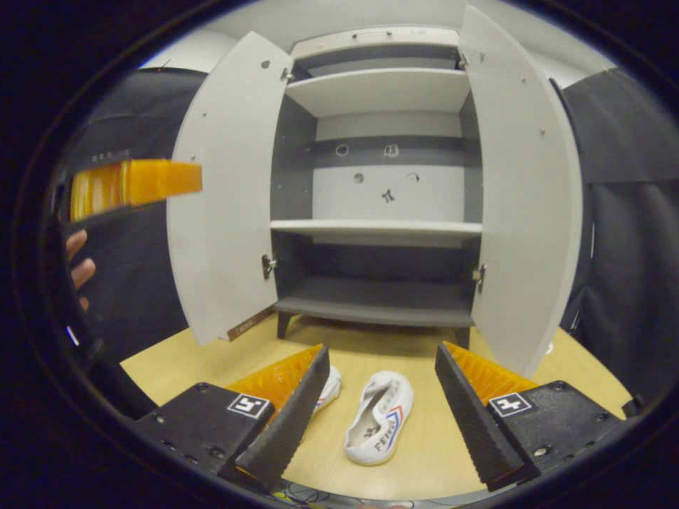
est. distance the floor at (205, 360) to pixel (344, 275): 50.9 cm
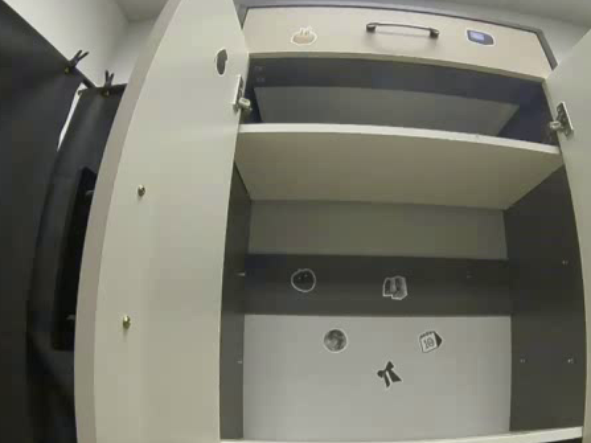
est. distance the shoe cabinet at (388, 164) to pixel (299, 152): 13.3 cm
